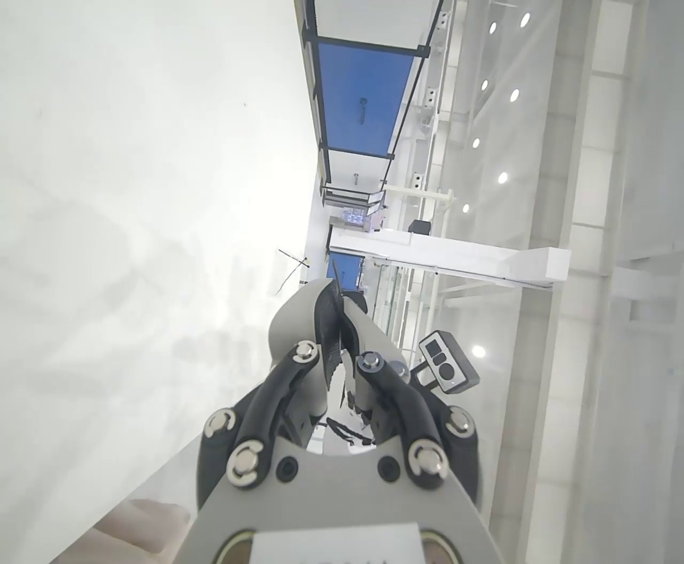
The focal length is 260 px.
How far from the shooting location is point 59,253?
0.362 feet

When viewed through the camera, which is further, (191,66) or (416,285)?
(416,285)

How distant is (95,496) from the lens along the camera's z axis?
140 millimetres

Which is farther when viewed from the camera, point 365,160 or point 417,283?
point 417,283

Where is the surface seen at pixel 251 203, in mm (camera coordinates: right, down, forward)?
(-112, -123, 315)

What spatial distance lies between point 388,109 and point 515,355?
3681mm

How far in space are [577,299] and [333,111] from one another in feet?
12.95

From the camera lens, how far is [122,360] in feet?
0.50

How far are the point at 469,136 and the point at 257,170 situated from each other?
6800mm

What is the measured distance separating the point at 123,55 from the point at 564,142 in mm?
5841

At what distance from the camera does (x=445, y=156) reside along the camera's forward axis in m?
5.56

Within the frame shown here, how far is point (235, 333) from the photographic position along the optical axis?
323 millimetres

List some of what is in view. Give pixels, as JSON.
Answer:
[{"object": "thin black zip tie", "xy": [335, 271]}]

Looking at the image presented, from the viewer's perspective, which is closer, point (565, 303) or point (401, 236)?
point (565, 303)

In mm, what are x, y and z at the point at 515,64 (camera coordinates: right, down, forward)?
(3319, -4350, 4344)

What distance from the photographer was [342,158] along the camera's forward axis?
3.46 metres

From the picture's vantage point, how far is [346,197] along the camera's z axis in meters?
4.32

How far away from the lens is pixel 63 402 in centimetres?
11.9
